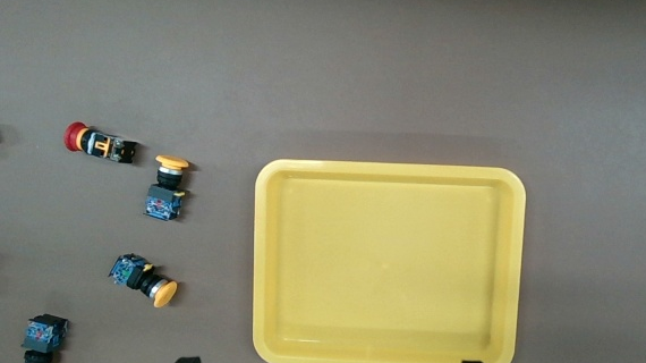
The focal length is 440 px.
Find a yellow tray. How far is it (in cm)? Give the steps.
Pixel: (389, 263)
Edges: (255, 262), (519, 272)
Span in pixels = sqrt((519 - 255)**2 + (272 - 262)**2) = 264 px
Real span ~ 33.1 cm
Distance from the camera = focal length * real span / span in pixels = 440 * 33.1 / 264 = 55.2 cm
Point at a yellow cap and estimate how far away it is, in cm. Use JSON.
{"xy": [167, 289], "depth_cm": 56.1}
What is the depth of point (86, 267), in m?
0.592
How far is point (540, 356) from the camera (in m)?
0.577
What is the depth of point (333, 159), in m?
0.568
